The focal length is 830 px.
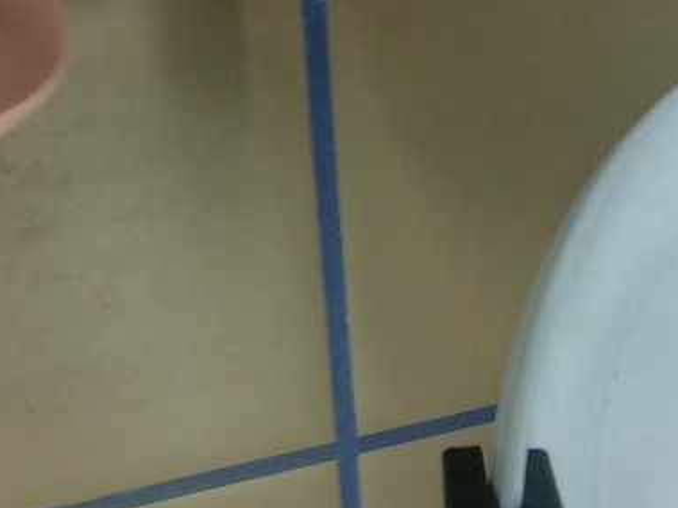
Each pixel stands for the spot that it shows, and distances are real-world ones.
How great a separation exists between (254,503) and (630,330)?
0.868ft

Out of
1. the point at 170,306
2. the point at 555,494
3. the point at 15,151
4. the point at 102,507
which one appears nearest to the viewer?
the point at 555,494

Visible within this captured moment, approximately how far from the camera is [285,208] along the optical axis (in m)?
0.35

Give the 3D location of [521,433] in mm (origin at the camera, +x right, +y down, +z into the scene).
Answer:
(31, 31, 141)

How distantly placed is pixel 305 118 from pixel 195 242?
0.07m

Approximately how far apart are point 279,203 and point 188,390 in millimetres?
92

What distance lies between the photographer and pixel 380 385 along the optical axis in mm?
392

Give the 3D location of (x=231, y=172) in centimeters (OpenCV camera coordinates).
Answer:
(-4.3, -3.3, 34.0)

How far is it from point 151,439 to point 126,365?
38mm

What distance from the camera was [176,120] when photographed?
1.074 ft

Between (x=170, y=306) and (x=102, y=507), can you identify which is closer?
(x=170, y=306)

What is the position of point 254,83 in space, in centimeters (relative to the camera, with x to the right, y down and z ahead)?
(-3.3, -6.7, 32.8)

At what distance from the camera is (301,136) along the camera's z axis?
0.34m

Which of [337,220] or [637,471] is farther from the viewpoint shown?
[337,220]

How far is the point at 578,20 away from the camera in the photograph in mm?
346

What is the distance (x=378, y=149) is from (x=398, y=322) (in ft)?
0.27

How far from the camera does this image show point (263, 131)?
33.6cm

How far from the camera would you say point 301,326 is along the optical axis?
1.222 ft

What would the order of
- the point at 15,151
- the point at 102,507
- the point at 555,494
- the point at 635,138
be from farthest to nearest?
1. the point at 102,507
2. the point at 15,151
3. the point at 635,138
4. the point at 555,494

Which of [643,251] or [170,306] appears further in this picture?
[170,306]

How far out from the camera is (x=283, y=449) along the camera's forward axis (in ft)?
1.29

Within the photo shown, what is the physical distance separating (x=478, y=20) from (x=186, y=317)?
174 mm

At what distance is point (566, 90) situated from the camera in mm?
357
